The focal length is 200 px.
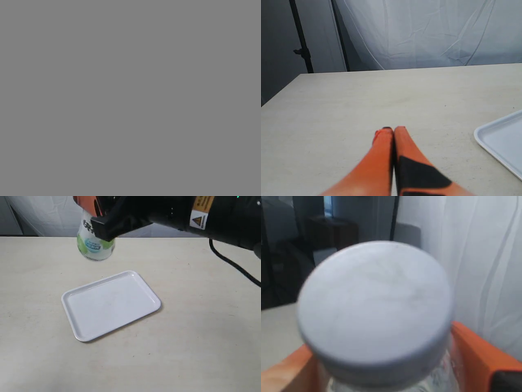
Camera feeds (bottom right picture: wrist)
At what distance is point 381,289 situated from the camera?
0.239 ft

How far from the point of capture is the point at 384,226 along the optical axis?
3.964 feet

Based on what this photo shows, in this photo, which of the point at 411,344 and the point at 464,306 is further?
the point at 464,306

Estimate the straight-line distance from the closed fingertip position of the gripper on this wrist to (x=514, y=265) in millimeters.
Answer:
513

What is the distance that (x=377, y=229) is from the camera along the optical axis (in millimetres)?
1269

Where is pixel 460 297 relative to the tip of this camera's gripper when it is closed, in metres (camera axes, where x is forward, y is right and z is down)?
(0.545, 0.229, 0.006)

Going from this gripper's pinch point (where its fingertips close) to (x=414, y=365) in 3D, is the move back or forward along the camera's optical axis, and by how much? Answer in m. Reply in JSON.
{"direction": "back", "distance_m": 0.054}

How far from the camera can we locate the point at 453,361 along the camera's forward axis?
0.094 meters

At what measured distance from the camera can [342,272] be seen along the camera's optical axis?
0.252ft

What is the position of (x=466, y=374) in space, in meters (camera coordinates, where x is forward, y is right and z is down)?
(0.096, 0.036, 0.042)

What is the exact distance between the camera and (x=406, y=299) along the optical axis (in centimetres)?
7.1

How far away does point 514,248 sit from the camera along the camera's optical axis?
510mm

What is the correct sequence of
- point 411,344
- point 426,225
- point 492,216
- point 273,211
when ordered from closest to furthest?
1. point 411,344
2. point 492,216
3. point 426,225
4. point 273,211

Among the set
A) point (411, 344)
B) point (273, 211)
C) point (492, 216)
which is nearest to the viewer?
point (411, 344)

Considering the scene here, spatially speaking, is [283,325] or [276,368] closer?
[276,368]

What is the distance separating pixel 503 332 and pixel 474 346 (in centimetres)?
57.8

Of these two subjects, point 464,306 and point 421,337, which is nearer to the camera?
point 421,337

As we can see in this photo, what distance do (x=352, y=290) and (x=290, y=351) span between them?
0.546m

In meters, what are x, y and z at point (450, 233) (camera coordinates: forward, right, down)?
(0.653, 0.192, -0.168)

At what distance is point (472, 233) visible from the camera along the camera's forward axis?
1.940 ft

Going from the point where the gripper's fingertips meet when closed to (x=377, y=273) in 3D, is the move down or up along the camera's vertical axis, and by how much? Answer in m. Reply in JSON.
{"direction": "up", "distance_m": 0.038}

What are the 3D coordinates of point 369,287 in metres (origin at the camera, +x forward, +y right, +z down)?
(0.074, -0.008, 0.001)

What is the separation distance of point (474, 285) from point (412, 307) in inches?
23.71

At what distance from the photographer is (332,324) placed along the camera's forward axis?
2.62 inches

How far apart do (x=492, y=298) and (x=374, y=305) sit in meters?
0.594

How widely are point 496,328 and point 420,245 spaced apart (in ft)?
1.264
